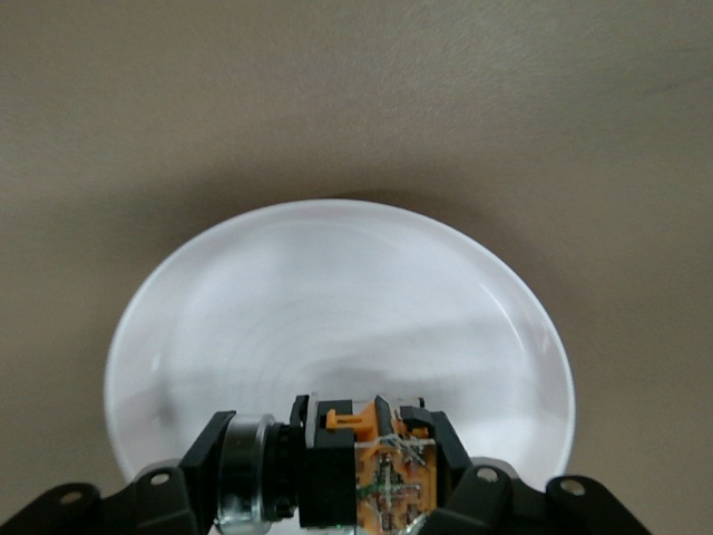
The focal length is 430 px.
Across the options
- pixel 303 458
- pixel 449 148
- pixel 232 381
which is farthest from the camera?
pixel 232 381

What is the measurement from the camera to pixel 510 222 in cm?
16.0

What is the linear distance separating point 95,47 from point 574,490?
0.196m

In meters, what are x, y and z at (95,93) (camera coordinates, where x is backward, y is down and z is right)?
(-0.152, -0.063, -0.094)

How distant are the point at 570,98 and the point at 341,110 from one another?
0.079 metres

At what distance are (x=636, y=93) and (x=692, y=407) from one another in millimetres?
132

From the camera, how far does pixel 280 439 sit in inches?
5.15

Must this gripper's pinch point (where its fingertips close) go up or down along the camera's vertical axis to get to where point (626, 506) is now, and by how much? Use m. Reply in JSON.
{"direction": "down", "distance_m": 0.049}

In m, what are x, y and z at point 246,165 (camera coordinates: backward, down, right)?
(-0.157, -0.038, -0.041)

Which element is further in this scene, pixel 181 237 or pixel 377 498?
pixel 181 237

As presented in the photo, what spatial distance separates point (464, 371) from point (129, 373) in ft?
0.443

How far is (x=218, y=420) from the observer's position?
0.144 metres

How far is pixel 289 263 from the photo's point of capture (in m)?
0.162

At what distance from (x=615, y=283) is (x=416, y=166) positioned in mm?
90

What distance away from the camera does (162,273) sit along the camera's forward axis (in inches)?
6.11

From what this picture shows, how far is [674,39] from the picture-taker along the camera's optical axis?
0.141m

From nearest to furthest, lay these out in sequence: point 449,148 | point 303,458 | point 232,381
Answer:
point 303,458 → point 449,148 → point 232,381

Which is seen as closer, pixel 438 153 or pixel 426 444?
pixel 426 444

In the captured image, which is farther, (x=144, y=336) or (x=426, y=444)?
(x=144, y=336)

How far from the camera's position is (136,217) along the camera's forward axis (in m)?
0.165

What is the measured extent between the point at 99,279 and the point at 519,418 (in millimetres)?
180

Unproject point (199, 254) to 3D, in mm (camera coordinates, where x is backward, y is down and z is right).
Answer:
(-157, -5, -58)

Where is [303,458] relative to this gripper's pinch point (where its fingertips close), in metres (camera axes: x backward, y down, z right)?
(0.041, -0.006, -0.005)

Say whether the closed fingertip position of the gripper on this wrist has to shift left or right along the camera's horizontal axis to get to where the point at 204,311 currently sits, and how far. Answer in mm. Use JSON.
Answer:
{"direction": "left", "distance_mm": 50}

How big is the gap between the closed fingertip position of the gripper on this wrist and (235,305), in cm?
5.9

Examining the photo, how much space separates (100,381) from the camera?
0.611 ft

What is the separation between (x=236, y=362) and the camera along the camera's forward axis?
0.176 m
